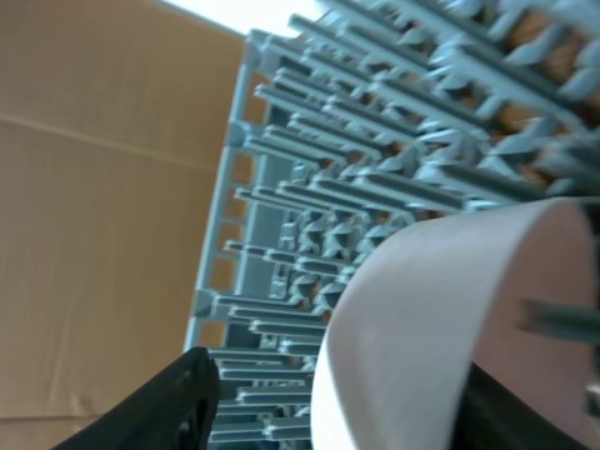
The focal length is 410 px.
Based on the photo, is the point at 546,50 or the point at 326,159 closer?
the point at 546,50

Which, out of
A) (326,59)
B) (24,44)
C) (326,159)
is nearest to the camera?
(326,59)

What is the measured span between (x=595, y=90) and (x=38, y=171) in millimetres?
606

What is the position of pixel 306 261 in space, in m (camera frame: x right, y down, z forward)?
(0.006, 0.030, 0.332)

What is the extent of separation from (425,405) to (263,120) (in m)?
0.431

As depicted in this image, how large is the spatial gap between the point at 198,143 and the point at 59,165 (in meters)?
0.190

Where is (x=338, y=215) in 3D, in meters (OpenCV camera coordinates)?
(0.036, -0.009, 0.383)

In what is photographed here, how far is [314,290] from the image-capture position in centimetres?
40.6

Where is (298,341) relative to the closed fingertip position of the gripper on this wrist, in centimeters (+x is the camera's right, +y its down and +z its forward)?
(-0.5, 7.7, 28.9)

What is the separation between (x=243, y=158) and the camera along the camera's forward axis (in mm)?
466

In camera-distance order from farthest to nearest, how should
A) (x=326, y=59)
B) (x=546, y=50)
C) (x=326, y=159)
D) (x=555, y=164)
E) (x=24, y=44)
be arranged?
1. (x=24, y=44)
2. (x=326, y=159)
3. (x=326, y=59)
4. (x=546, y=50)
5. (x=555, y=164)

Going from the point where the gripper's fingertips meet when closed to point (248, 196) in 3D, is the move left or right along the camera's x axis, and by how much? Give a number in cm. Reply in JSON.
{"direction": "left", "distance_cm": 5.5}

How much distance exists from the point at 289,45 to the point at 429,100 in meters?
0.291

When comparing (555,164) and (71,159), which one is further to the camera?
(71,159)

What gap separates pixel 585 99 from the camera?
7.66 inches

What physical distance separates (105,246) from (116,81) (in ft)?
0.769

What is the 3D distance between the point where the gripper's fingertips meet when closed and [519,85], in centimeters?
16.7

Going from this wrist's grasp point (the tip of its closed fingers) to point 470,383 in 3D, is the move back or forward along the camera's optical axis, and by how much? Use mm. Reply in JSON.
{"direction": "back", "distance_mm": 22}

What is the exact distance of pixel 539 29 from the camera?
0.747ft

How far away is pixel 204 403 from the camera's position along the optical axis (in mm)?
95

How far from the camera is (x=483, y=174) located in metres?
0.175

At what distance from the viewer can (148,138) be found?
1.986 feet

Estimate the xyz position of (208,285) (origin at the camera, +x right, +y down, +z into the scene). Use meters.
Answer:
(-0.100, 0.066, 0.448)

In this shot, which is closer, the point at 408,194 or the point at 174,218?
the point at 408,194

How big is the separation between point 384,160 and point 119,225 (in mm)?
418

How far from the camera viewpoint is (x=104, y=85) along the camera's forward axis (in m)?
0.577

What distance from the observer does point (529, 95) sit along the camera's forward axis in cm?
19.2
